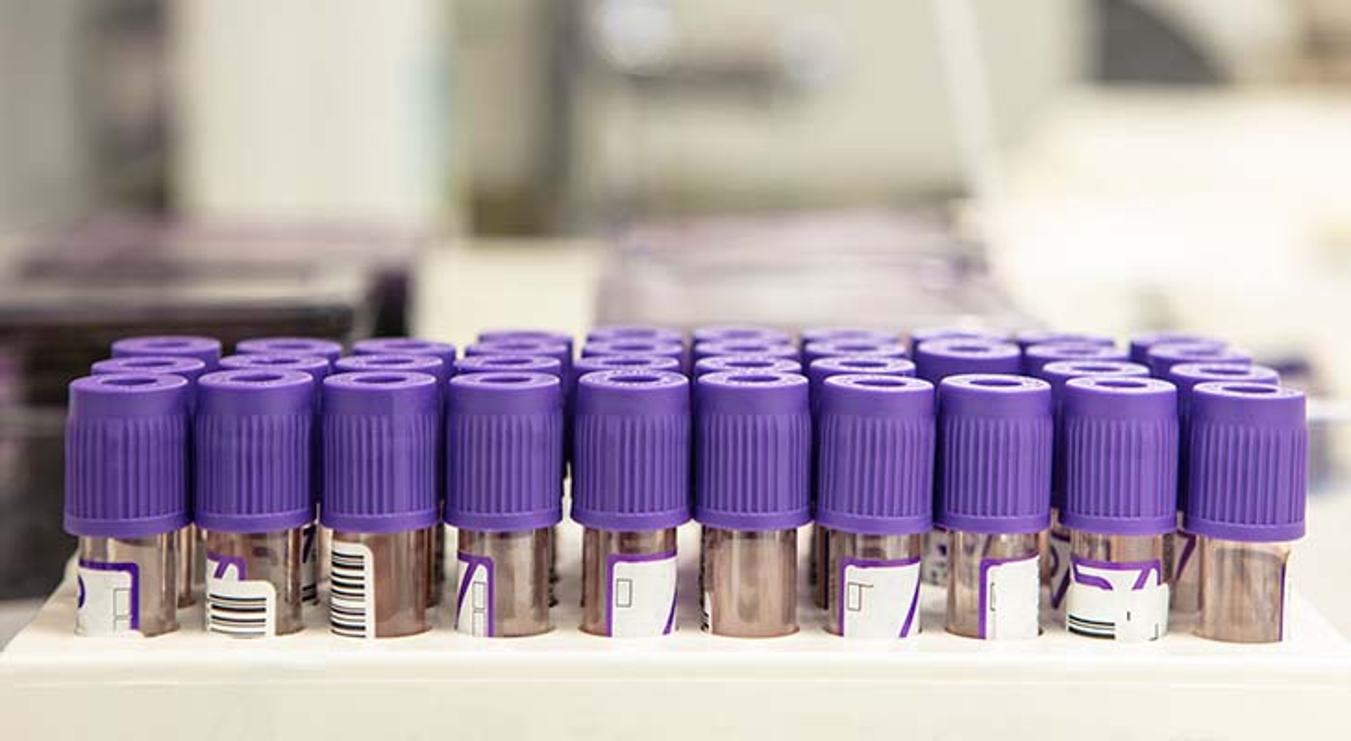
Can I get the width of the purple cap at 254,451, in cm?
That'd be about 1.7 centimetres.
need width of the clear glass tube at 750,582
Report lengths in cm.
1.4 centimetres or so.
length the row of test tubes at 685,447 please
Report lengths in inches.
Approximately 7.0 inches.
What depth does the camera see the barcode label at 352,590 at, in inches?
Roughly 14.3 inches.
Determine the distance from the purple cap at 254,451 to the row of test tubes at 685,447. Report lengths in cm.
Around 6.2 centimetres, point to point.
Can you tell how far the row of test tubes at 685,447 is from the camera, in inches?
Depth: 14.4 inches.
